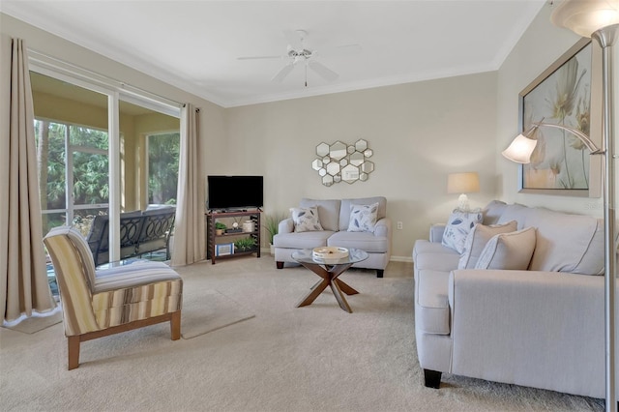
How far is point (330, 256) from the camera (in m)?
2.706
